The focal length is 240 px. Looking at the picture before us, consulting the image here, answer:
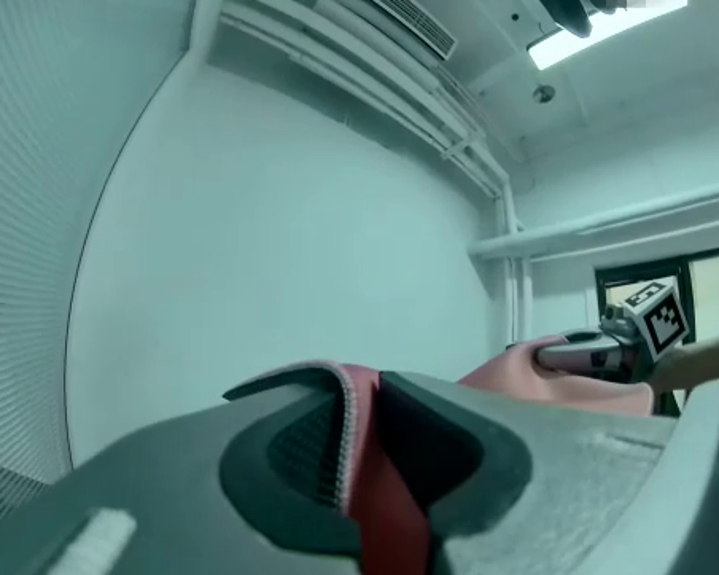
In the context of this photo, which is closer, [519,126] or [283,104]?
[283,104]

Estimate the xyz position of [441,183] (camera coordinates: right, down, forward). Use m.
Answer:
(0.818, -1.011, 2.156)

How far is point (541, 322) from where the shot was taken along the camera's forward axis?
210.1 centimetres

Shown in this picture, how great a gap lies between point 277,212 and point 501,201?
2409 millimetres

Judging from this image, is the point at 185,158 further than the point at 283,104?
No

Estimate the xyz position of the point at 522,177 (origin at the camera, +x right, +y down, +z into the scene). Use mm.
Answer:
(1932, -1237, 2298)

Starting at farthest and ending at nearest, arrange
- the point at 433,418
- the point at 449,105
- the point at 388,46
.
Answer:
the point at 449,105
the point at 388,46
the point at 433,418

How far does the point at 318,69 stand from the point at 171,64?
92.6cm

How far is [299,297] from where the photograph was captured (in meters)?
1.27

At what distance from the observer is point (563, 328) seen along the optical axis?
75.54 inches

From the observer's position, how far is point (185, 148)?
885 mm

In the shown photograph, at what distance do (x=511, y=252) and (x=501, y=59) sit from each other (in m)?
1.79

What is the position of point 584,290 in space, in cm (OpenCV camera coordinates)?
(215.1, 10.8, 181.1)

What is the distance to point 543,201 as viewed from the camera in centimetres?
209.6

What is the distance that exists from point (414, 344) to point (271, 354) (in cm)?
104.3

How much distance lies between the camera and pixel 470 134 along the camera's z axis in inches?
67.50

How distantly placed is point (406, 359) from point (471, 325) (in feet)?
3.06

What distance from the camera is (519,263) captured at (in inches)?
90.39

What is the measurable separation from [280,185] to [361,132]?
856 mm

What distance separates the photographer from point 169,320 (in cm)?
86.6

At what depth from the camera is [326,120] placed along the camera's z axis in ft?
4.63

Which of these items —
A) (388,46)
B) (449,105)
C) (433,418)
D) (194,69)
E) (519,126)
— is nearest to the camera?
(433,418)
